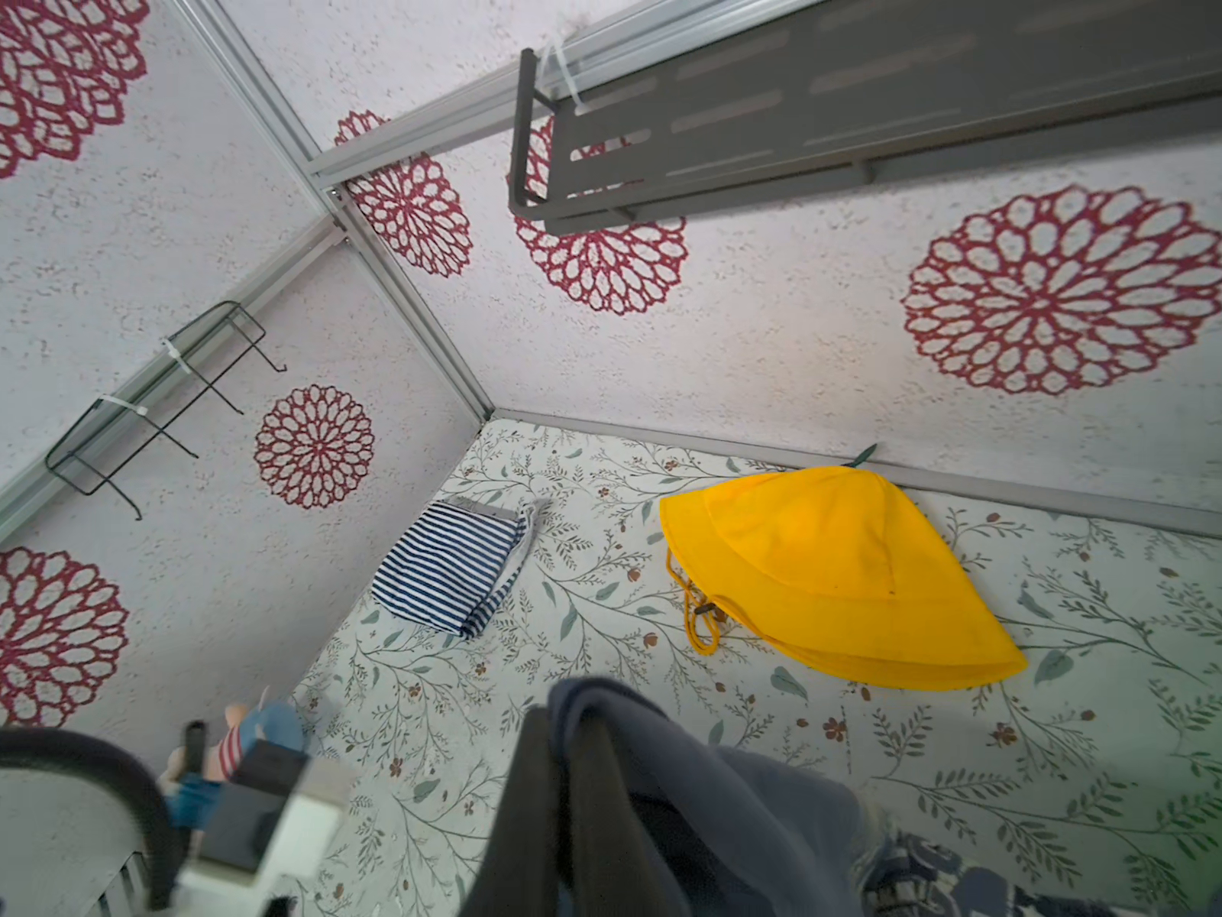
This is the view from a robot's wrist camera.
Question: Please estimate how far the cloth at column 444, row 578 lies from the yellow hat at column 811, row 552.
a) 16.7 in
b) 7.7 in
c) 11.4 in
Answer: a)

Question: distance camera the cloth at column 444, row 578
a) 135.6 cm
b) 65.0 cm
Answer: b)

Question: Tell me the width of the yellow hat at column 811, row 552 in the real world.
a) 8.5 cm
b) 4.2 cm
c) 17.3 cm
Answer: c)

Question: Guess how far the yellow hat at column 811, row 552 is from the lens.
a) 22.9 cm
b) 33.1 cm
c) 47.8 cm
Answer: c)

